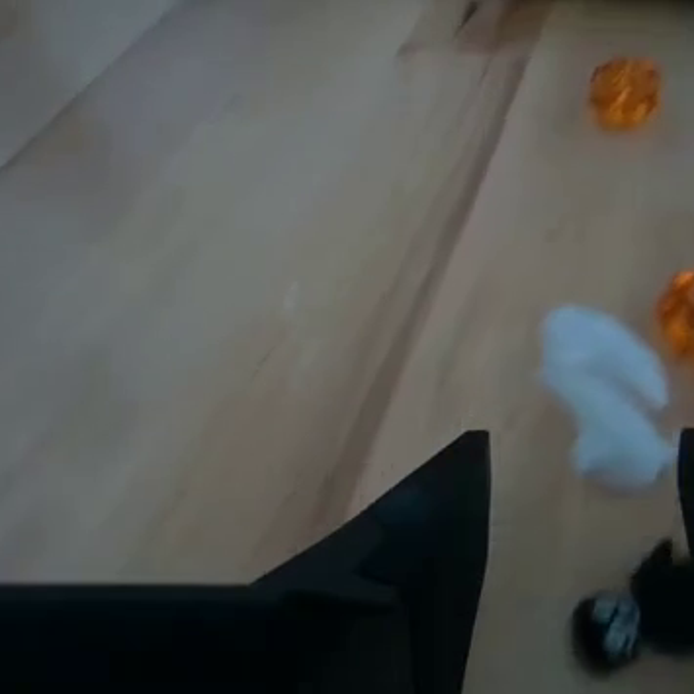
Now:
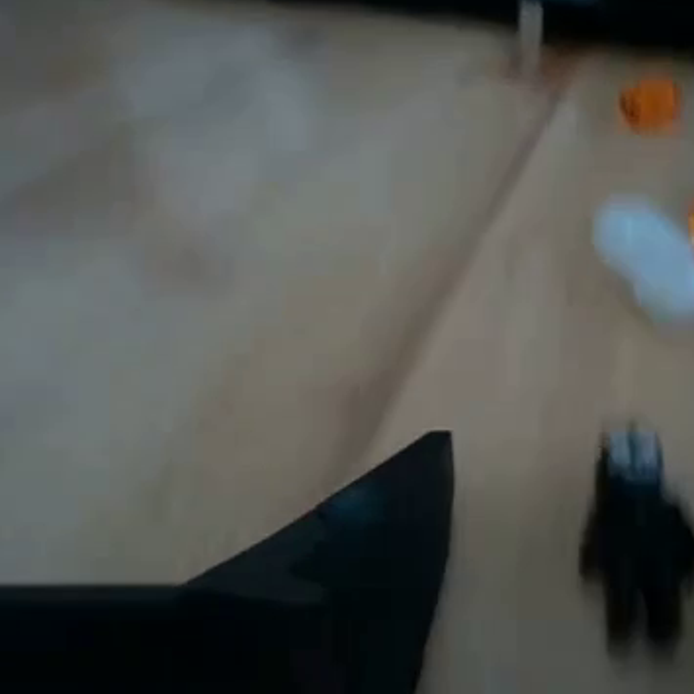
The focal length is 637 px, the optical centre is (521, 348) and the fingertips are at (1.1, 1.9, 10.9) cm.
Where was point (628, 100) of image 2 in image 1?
[599, 85]
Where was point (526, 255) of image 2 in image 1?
[467, 361]
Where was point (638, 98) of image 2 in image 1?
[610, 86]
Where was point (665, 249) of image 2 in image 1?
[626, 370]
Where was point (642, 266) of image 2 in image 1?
[594, 403]
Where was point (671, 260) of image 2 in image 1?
[628, 393]
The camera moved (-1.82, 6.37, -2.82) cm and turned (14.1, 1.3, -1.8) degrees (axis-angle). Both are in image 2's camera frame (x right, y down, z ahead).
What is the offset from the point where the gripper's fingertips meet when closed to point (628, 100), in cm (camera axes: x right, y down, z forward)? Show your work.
In image 1: (599, 85)
Lens distortion: small
With the camera's turn undone = (599, 85) rotated by (-14.1, -1.3, 1.8) degrees = (585, 257)
Disparity in y = 257 - 100 = 157 px
Pixels from centre = 257 - 348 = -91 px
Depth = (focal length * move down - pixels from centre * move ahead) / disparity = (637 * 6.37 - (-91) * (-2.82)) / 157 = (4057.69 - 256.62) / 157 = 3801.07 / 157 = 24.2 cm
Right of the camera = (x - centre x) * depth / focal length = (628 - 521) * 24.2 / 637 = 4.1 cm
Down from the camera = (y - centre y) * depth / focal length = (100 - 348) * 24.2 / 637 = -9.4 cm
Offset = (right, down, depth) - fingertips = (4.1, -9.4, 24.2) - (1.1, 1.9, 10.9) = (3.0, -11.3, 13.3) cm
Is that point where the fingertips would close? no
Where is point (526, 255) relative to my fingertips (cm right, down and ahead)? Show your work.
In image 1: (467, 361)
Lens distortion: small
With the camera's turn undone = (467, 361) rotated by (-14.1, -1.3, 1.8) degrees = (447, 520)
Disparity in y = 520 - 255 = 265 px
Pixels from centre = 520 - 348 = 172 px
Depth = (focal length * move down - pixels from centre * move ahead) / disparity = (637 * 6.37 - 172 * (-2.82)) / 265 = (4057.69 - (-485.04)) / 265 = 4542.73 / 265 = 17.1 cm
Right of the camera = (x - centre x) * depth / focal length = (526 - 521) * 17.1 / 637 = 0.1 cm
Down from the camera = (y - centre y) * depth / focal length = (255 - 348) * 17.1 / 637 = -2.5 cm
Offset = (right, down, depth) - fingertips = (0.1, -2.5, 17.1) - (1.1, 1.9, 10.9) = (-1.0, -4.4, 6.2) cm
Is that point where the fingertips would close? no
